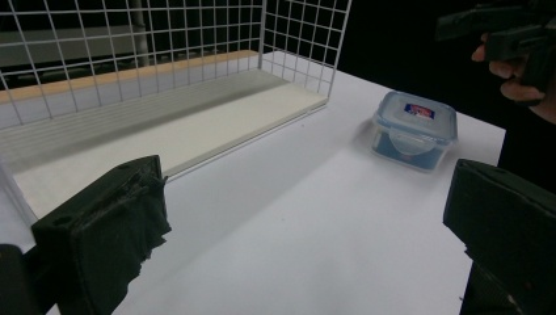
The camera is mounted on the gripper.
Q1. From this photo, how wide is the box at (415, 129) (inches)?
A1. Around 3.5 in.

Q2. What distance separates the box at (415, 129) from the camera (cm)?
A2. Around 31.7 cm.

